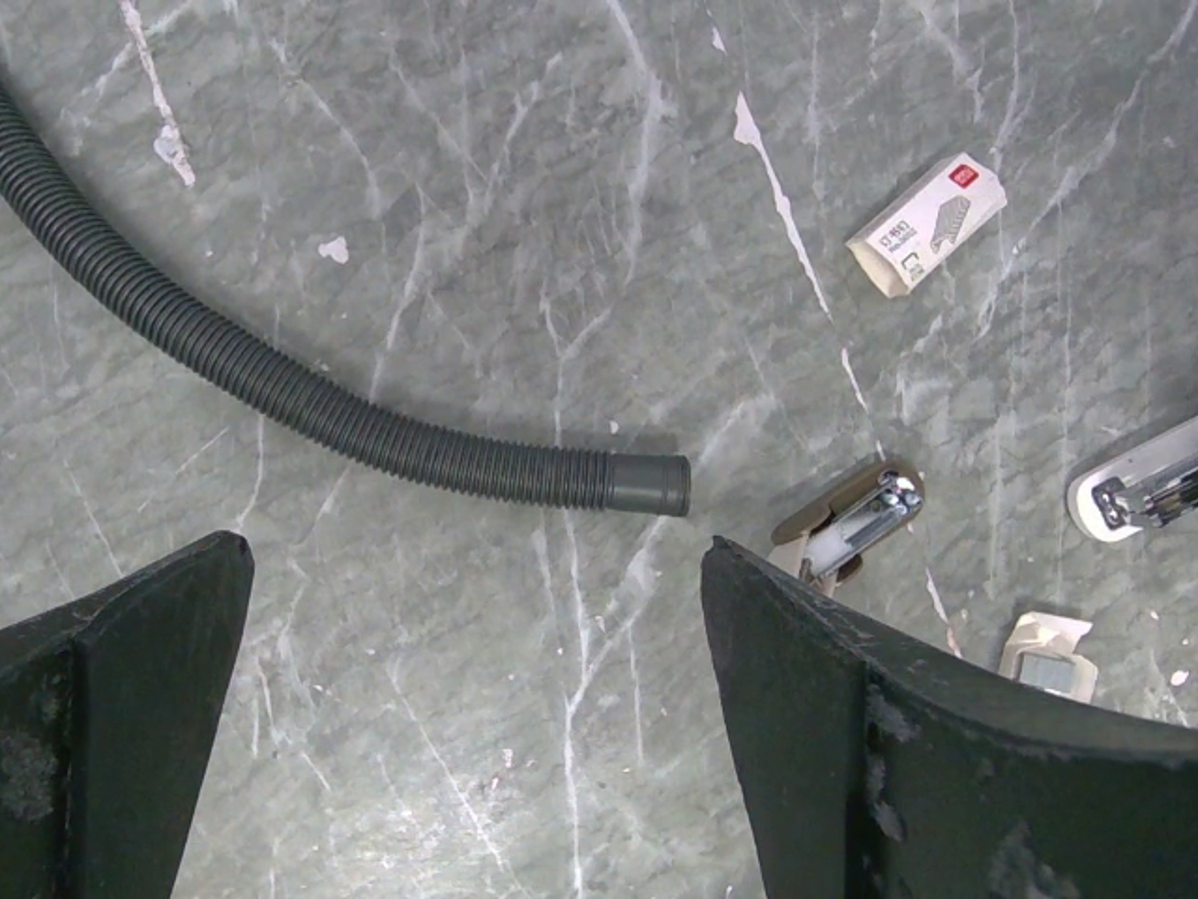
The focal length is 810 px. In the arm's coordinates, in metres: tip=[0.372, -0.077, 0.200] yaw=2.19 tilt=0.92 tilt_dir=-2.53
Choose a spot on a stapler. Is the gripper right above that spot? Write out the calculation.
Stapler: pixel (1193, 478)
Going straight down, the gripper lands at: (487, 512)
Gap right in the image: about 0.277 m
Gap up in the image: about 0.017 m
Image right, in the arm's axes = (cos(yaw), sin(yaw)) = (cos(2.19), sin(2.19)) = (-0.580, 0.814)
Image up, in the arm's axes = (-sin(yaw), cos(yaw)) = (-0.814, -0.580)
Move = gap right * image right + gap up * image up = 0.277 * (-0.580, 0.814) + 0.017 * (-0.814, -0.580) = (-0.174, 0.216) m
New position = tip + move = (0.372, -0.077) + (-0.174, 0.216) = (0.198, 0.139) m
Length of the move = sqrt((-0.174)^2 + 0.216^2) = 0.277 m
Lined up (within 0.02 m)? 0.277 >= 0.02, so no
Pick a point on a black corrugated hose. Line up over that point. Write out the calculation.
Black corrugated hose: pixel (276, 375)
Going straight down, the gripper lands at: (487, 512)
Gap right in the image: about -0.083 m
Gap up in the image: about 0.053 m
Image right, in the arm's axes = (cos(yaw), sin(yaw)) = (cos(2.19), sin(2.19)) = (-0.580, 0.814)
Image up, in the arm's axes = (-sin(yaw), cos(yaw)) = (-0.814, -0.580)
Move = gap right * image right + gap up * image up = -0.083 * (-0.580, 0.814) + 0.053 * (-0.814, -0.580) = (0.005, -0.098) m
New position = tip + move = (0.372, -0.077) + (0.005, -0.098) = (0.377, -0.175) m
Length of the move = sqrt(0.005^2 + (-0.098)^2) = 0.098 m
Already lined up (within 0.02 m)? 0.098 >= 0.02, so no
